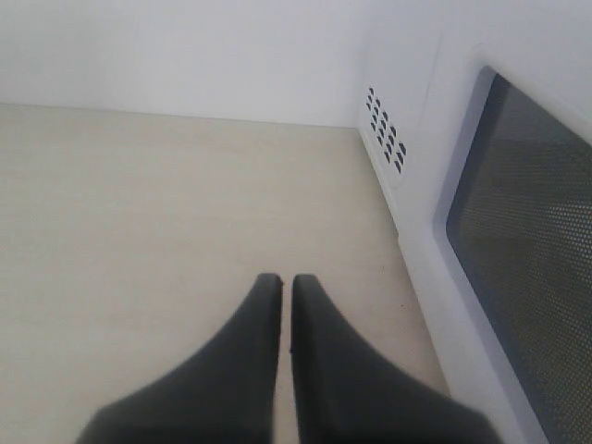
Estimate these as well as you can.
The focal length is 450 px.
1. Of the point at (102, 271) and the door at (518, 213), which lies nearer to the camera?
the door at (518, 213)
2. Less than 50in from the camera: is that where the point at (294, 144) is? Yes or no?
yes
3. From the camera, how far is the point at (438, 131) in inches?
about 14.0in
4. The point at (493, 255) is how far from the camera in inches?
about 11.1in
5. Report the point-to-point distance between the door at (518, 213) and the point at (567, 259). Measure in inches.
about 1.8in
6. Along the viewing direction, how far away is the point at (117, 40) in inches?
about 23.4in
